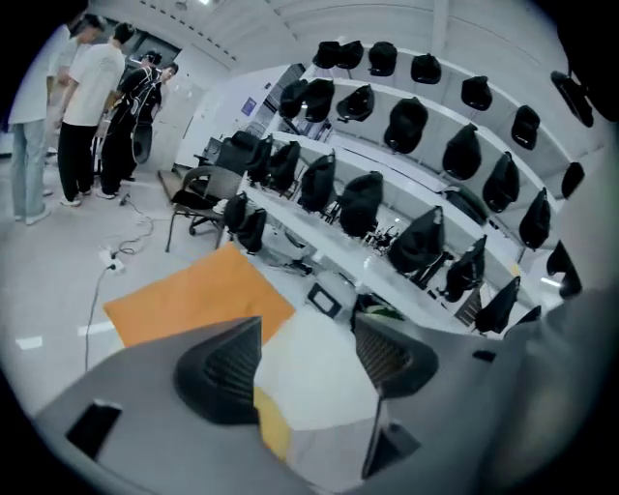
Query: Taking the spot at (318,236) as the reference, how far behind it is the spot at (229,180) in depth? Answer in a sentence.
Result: That's about 470 millimeters.
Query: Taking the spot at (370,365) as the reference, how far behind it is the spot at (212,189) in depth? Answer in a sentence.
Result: That's about 993 millimeters.
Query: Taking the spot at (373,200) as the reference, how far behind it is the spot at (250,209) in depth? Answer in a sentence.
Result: That's about 317 millimeters.
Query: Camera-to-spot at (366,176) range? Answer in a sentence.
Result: It's roughly 437 millimeters from the lens.
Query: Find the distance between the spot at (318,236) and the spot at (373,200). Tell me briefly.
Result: Somewhere around 271 millimeters.
